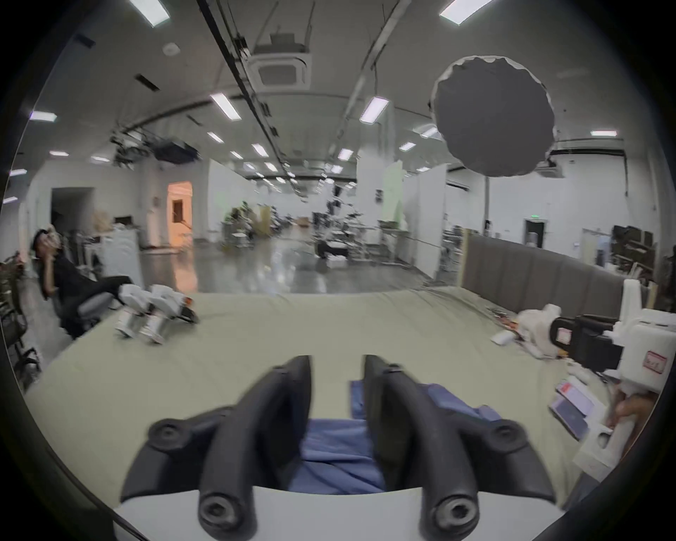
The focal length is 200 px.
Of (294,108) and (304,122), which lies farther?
(304,122)

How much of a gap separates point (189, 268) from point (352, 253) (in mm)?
3527

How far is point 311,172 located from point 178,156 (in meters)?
5.002

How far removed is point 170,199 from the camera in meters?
5.064

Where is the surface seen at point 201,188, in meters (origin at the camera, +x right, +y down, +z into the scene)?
(-4.646, -2.799, 5.347)

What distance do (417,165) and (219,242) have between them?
7369 millimetres

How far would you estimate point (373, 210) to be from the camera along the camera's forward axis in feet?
18.874

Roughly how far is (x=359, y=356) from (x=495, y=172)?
139.6 centimetres

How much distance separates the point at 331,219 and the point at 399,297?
3324 mm

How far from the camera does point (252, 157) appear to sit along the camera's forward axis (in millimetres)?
6379

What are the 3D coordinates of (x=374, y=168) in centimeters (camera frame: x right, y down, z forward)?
(111.7, -315.4, 557.3)

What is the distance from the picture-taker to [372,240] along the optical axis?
5.294 meters

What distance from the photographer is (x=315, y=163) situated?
6987 millimetres

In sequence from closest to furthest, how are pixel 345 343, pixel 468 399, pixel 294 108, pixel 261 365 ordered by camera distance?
pixel 468 399 → pixel 261 365 → pixel 345 343 → pixel 294 108

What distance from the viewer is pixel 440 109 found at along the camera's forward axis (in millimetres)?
815

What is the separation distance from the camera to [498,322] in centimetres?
68.5

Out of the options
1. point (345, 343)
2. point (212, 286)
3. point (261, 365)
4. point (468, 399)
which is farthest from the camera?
point (212, 286)

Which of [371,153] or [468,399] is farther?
[371,153]

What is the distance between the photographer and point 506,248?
790 mm

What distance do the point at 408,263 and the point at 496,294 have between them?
2996 millimetres

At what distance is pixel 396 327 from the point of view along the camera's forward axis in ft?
2.348

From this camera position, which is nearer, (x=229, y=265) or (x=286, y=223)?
(x=229, y=265)

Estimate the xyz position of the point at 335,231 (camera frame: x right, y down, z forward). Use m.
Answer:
(-0.077, -0.878, 4.353)
